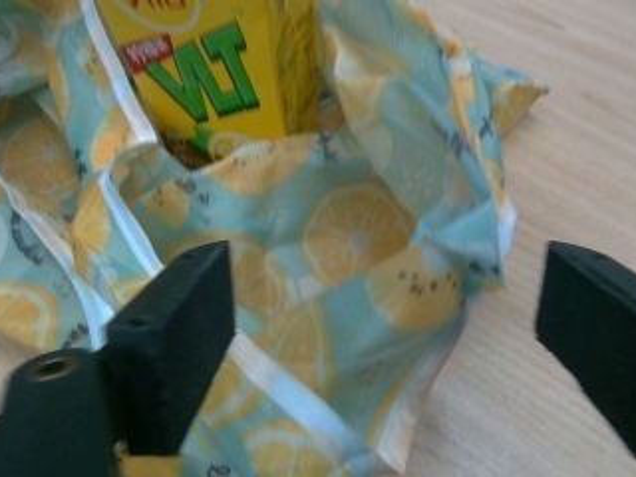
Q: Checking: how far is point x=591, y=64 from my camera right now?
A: 25.2 centimeters
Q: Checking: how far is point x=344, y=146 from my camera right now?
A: 17.3 centimeters
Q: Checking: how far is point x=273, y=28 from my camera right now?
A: 13.8 centimeters
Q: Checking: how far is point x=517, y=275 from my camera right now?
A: 18.3 centimeters
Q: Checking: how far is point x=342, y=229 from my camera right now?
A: 18.3 centimeters
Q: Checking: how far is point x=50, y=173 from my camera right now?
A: 22.0 centimeters
